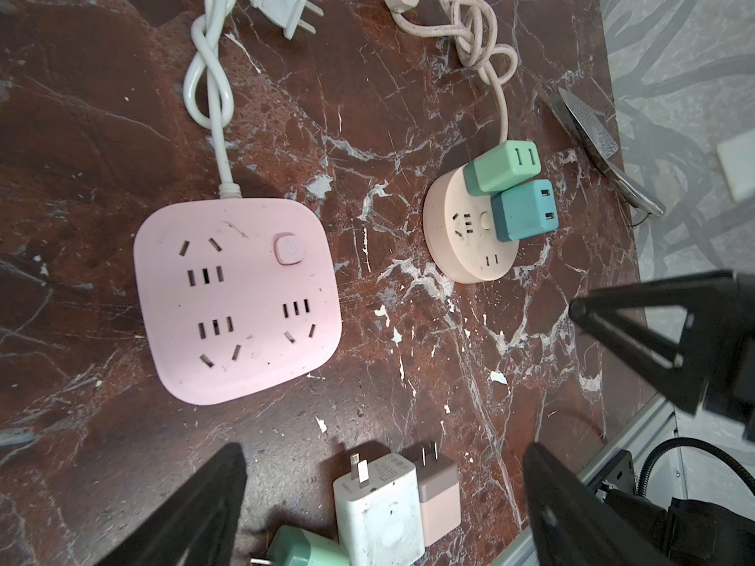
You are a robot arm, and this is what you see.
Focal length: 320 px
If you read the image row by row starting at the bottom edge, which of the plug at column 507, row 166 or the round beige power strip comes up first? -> The round beige power strip
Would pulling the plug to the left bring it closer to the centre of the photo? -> Yes
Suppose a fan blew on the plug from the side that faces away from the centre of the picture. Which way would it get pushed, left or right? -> Left
